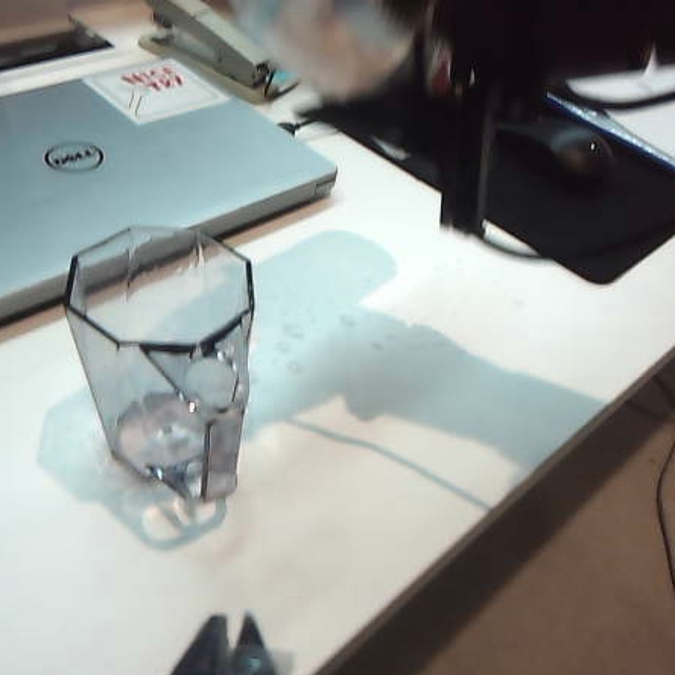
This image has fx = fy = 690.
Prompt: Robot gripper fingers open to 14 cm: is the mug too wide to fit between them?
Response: no

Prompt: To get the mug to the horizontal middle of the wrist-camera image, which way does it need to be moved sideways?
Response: right

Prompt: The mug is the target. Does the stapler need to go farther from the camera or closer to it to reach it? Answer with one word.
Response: closer

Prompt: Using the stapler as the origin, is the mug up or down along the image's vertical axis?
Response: down

